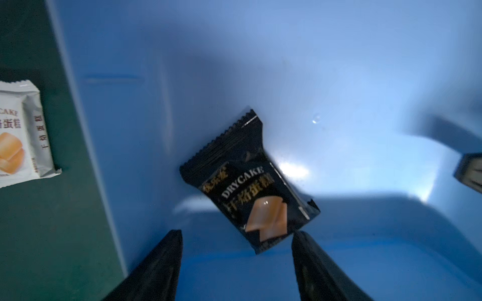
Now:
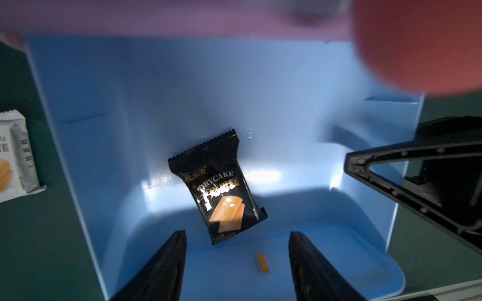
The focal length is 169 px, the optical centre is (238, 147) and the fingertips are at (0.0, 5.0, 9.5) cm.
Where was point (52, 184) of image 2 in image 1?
[68, 169]
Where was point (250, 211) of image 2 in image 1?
[296, 210]
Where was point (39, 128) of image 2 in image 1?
[55, 104]
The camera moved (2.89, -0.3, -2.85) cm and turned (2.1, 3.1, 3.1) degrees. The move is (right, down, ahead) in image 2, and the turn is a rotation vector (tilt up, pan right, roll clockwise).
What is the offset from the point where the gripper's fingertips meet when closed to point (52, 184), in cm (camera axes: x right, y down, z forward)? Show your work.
Same point in image 1: (68, 169)
Lens distortion: small
With the camera's turn undone = (68, 169) rotated by (-2.1, -3.1, -3.1) degrees = (49, 187)
Disparity in x = 49 − 52 = -3 px, too small to triangulate
Estimated depth ≈ 18.0 cm
Right of the camera ≈ -19.9 cm
Down from the camera ≈ 3.8 cm
From the fingertips = (right, down, depth) − fingertips = (-19.9, 3.8, 18.0) − (0.0, 5.0, 9.5) = (-19.9, -1.2, 8.5) cm
Between the fingers? no
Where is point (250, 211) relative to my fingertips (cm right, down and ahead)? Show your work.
Same point in image 1: (296, 210)
Lens distortion: small
With the camera's turn undone = (296, 210) rotated by (-2.1, -3.1, -3.1) degrees = (290, 213)
Disparity in x = 290 − 250 = 40 px
Pixels from centre = 290 − 238 = 52 px
Depth = (focal length × move right − pixels from centre × move ahead) / disparity = (169 × 2.89 − 52 × (-2.85)) / 40 = (488.41 − (-148.2)) / 40 = 636.61 / 40 = 15.9 cm
Right of the camera ≈ 1.1 cm
Down from the camera ≈ 5.6 cm
From the fingertips = (right, down, depth) − fingertips = (1.1, 5.6, 15.9) − (0.0, 5.0, 9.5) = (1.1, 0.6, 6.4) cm
Between the fingers? no
